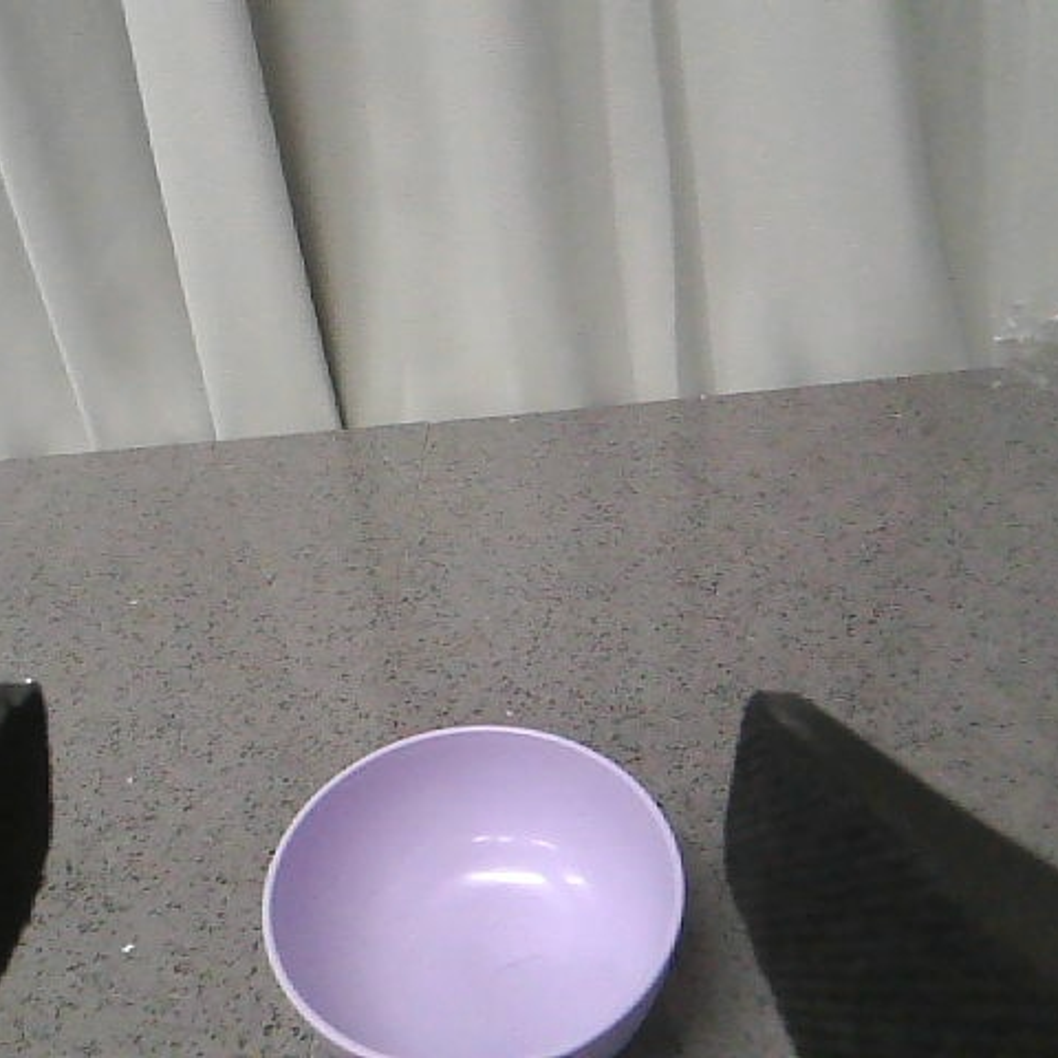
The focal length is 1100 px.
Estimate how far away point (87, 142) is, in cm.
70.6
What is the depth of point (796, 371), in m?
0.733
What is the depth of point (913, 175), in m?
0.655
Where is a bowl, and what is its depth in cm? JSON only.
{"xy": [477, 891], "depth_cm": 39.3}
